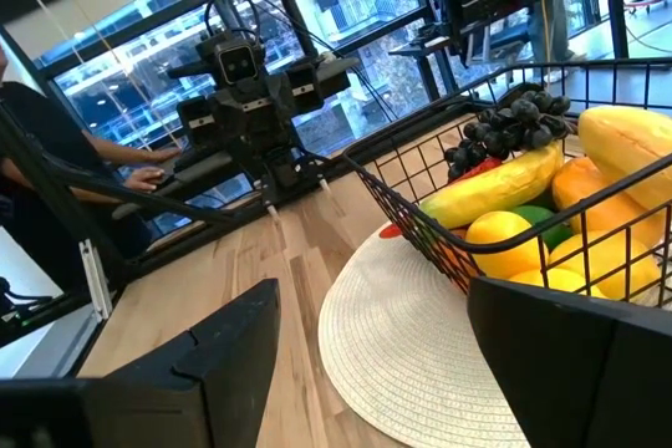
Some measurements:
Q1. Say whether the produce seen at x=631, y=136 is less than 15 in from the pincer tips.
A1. Yes.

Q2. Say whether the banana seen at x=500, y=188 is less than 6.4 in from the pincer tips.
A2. No.

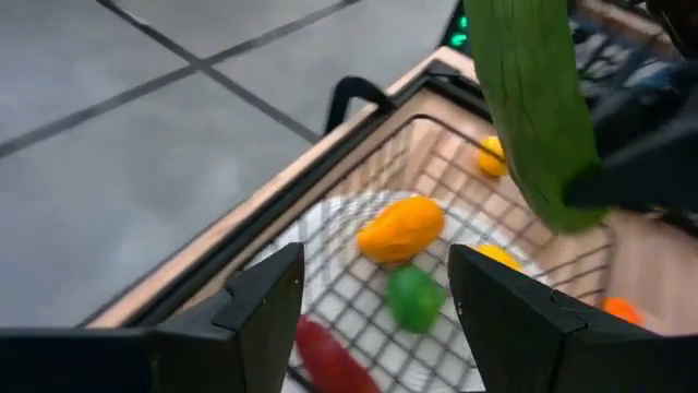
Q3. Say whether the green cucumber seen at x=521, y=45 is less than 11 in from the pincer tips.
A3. Yes.

